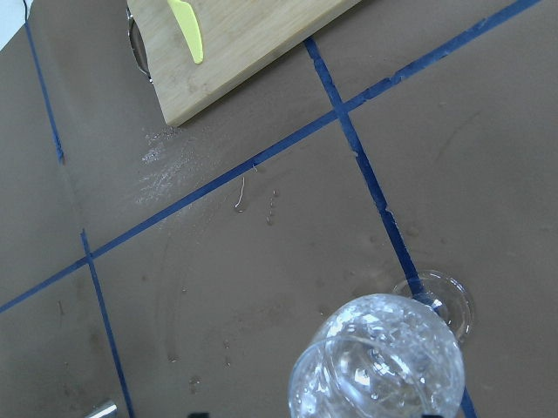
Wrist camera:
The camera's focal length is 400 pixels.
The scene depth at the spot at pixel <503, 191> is 31.9 centimeters.
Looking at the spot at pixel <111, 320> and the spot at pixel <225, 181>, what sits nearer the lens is the spot at pixel <225, 181>.
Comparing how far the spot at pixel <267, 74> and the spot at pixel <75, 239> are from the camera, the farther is the spot at pixel <75, 239>.
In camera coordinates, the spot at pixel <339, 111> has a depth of 38.6 centimeters.
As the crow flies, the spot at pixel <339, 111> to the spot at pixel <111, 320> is 40.3 centimeters.
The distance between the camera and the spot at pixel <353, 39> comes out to 38.0 centimeters.
